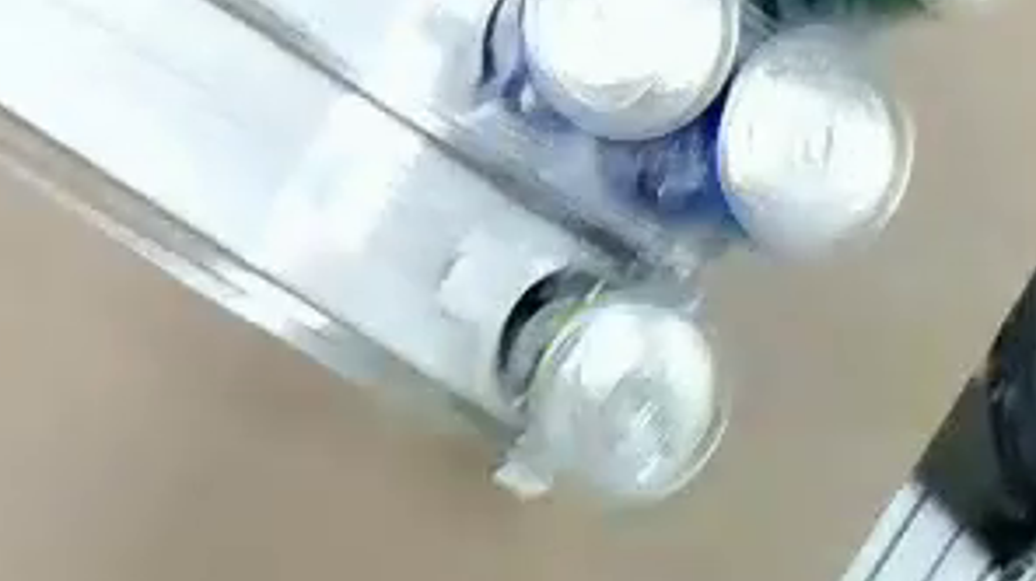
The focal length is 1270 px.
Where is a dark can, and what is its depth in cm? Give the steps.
Position in the image: (799, 159)
Endpoints: (725, 100), (821, 251)
Size in pixels = sqrt((821 - 725)^2 + (251 - 100)^2) = 179 px
True size ≈ 4.3 cm
Distance = focal length * true size / size in pixels = 1270 * 4.3 / 179 = 30.5 cm
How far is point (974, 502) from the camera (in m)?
0.649
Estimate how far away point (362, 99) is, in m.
0.407
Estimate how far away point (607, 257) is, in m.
0.436
